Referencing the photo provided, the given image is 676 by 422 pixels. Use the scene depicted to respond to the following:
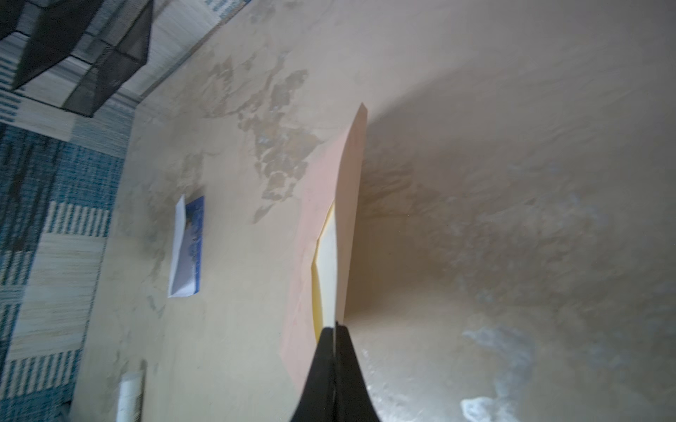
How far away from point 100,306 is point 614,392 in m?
0.779

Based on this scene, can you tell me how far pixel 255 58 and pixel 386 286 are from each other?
33.7 cm

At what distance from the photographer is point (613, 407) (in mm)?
108

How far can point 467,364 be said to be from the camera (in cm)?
14.0

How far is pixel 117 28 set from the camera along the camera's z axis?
0.479 m

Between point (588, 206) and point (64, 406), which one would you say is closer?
point (588, 206)

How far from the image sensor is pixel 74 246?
0.586 metres

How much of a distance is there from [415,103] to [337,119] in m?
0.075

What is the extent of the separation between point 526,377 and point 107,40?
0.817 m

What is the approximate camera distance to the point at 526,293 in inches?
5.16

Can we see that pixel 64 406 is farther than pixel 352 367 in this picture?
Yes

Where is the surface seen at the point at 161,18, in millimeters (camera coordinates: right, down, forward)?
(-335, -344, 458)

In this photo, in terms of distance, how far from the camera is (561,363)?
0.391ft

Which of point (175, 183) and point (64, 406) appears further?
point (64, 406)

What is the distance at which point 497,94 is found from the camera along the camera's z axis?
15.7cm

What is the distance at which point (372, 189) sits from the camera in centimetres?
19.6

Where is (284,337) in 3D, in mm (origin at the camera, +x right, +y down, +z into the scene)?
(-46, 111, 219)

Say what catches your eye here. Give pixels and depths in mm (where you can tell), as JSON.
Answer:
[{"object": "table", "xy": [512, 182], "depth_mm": 144}, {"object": "envelope", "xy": [310, 255]}]
